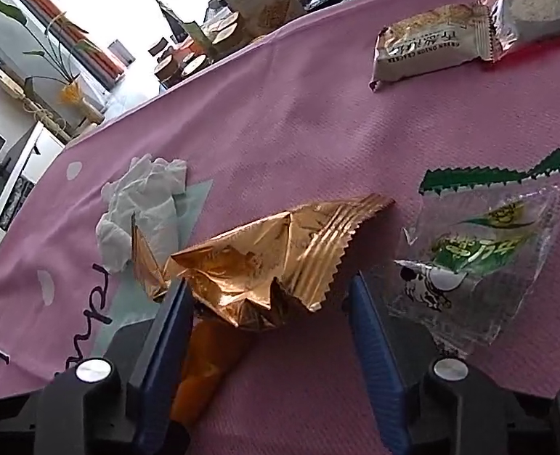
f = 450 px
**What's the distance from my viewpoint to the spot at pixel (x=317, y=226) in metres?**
Close to 0.135 m.

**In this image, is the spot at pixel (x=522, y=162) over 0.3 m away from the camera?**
no

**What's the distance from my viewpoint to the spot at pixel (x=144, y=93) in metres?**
The spot at pixel (x=144, y=93) sits about 2.920 m away.

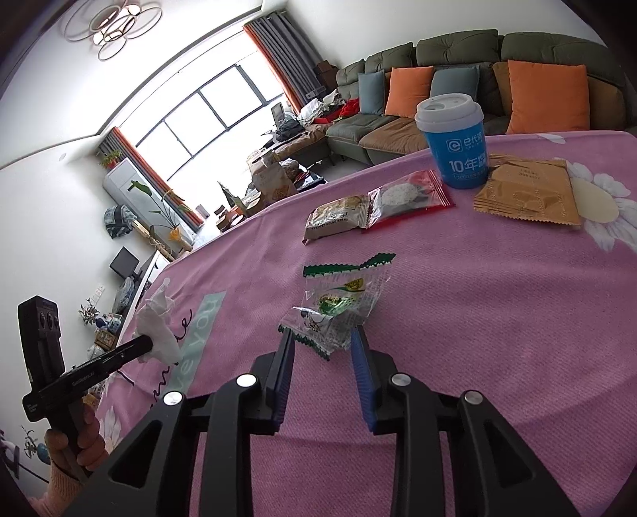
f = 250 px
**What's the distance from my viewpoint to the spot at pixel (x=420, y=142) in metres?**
Close to 0.920 m.

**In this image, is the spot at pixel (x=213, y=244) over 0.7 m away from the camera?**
no

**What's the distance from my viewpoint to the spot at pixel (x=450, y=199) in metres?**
The spot at pixel (x=450, y=199) sits about 0.171 m away.

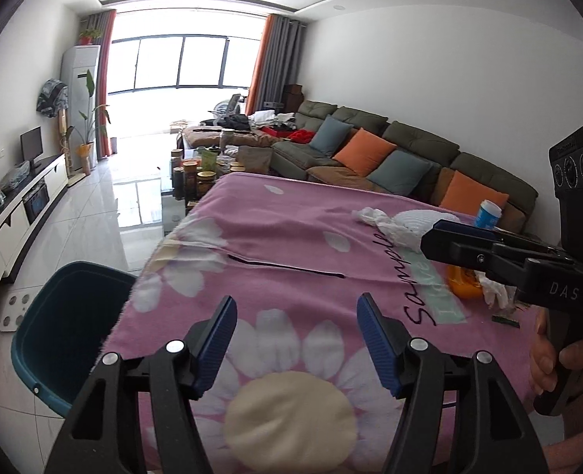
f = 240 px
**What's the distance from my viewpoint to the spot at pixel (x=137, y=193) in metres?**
Close to 1.846 m.

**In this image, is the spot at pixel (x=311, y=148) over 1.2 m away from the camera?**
yes

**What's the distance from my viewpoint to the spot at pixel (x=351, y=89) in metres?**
The spot at pixel (x=351, y=89) sits about 2.286 m away.

